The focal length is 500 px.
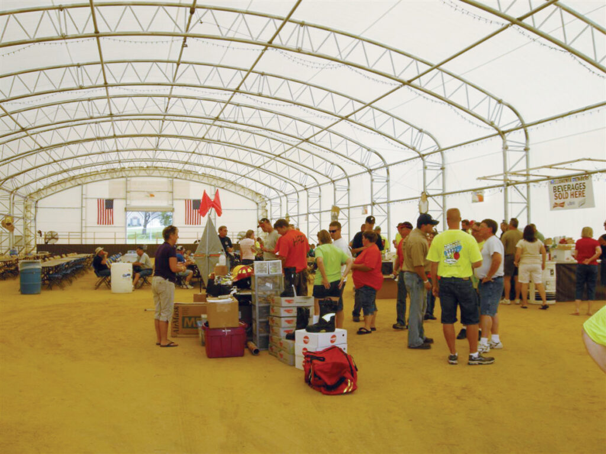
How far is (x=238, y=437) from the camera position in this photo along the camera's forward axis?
3.22 m

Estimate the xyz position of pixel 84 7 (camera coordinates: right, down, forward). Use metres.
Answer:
(-4.82, -4.84, 11.02)

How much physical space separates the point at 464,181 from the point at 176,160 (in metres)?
18.6

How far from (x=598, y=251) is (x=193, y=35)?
9.53 m

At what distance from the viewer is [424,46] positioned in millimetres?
11680

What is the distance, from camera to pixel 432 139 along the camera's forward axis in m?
17.0

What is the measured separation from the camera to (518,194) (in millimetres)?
13867

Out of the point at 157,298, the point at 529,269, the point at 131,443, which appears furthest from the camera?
the point at 529,269

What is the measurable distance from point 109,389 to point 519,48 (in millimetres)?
10570

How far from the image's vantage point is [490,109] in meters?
13.7

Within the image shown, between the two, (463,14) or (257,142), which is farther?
(257,142)

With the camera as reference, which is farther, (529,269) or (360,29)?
(360,29)

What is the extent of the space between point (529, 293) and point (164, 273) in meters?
7.22

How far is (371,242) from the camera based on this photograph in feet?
21.4

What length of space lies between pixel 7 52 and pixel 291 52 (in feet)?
23.6

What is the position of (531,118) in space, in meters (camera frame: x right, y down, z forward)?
(5.99, -2.84, 13.07)

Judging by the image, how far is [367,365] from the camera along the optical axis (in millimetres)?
5062

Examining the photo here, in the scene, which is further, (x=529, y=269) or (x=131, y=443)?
(x=529, y=269)

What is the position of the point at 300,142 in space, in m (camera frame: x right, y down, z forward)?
(-0.09, -3.66, 21.53)

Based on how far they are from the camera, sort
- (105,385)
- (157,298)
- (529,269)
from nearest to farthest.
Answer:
(105,385) → (157,298) → (529,269)

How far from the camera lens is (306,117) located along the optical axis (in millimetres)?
18625

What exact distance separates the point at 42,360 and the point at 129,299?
5.72m

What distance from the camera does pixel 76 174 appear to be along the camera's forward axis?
104ft
